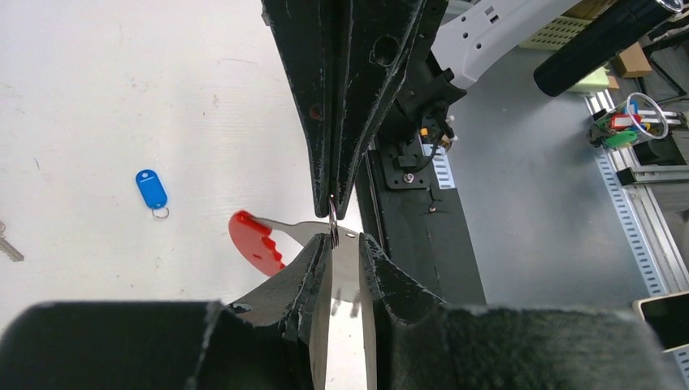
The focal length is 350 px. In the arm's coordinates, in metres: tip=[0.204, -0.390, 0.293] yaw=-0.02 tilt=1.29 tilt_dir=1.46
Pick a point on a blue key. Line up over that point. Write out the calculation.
Blue key: pixel (152, 189)
Spot straight below the gripper: (270, 306)
Error right in the picture ≈ -0.141 m
Error up in the picture ≈ 0.116 m
Picture right, in the arm's axes = (cos(yaw), sin(yaw)) = (cos(-0.02), sin(-0.02)) = (1.000, -0.020)
Picture up, in the arm's axes = (-sin(yaw), cos(yaw)) = (0.020, 1.000)
Move = error right × picture right + error up × picture up = -0.141 × (1.000, -0.020) + 0.116 × (0.020, 1.000) = (-0.139, 0.119) m
Target = tip + move = (0.204, -0.390) + (-0.139, 0.119) = (0.065, -0.271) m
Length of the move = √((-0.139)² + 0.119²) = 0.183 m
Lined up already (within 0.02 m)? 0.183 ≥ 0.02, so no
